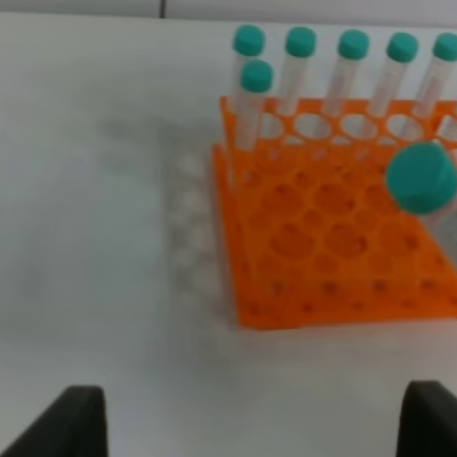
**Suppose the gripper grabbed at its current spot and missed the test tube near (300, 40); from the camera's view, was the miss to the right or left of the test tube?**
left

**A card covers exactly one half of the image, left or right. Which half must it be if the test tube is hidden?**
right

